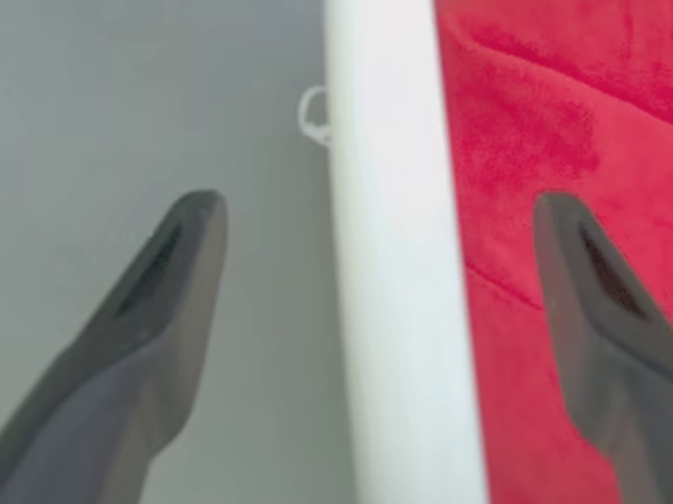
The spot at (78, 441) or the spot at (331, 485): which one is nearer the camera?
spot at (78, 441)
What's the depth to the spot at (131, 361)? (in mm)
77
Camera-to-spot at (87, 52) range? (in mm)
204
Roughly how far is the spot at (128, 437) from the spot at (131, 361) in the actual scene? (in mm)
7
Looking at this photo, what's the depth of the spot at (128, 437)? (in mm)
76
